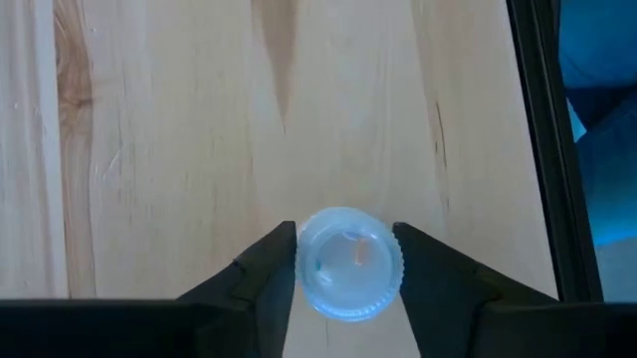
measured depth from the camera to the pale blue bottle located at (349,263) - 9.4 cm
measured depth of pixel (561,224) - 15.7 cm
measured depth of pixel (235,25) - 15.8 cm
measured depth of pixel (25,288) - 14.2 cm
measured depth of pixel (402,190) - 15.6 cm
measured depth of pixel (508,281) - 6.7 cm
